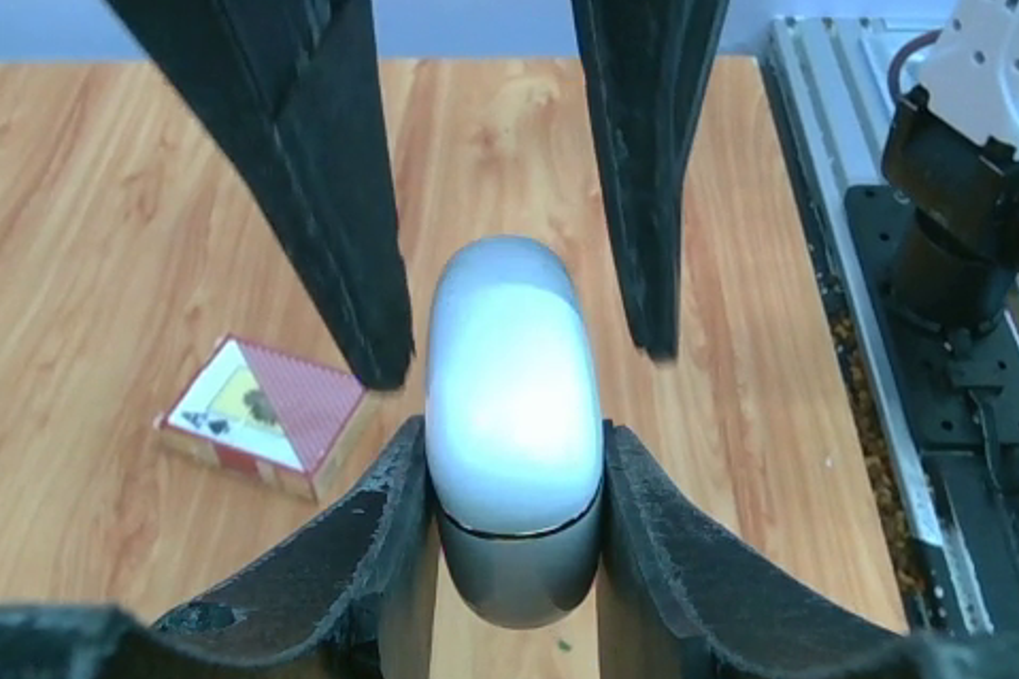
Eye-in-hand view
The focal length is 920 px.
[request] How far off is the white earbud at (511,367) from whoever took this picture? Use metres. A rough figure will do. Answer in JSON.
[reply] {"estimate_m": 0.11}
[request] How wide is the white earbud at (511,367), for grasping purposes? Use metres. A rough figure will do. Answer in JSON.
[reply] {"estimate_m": 0.02}
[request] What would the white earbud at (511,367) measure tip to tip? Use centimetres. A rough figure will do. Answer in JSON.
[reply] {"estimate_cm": 5}
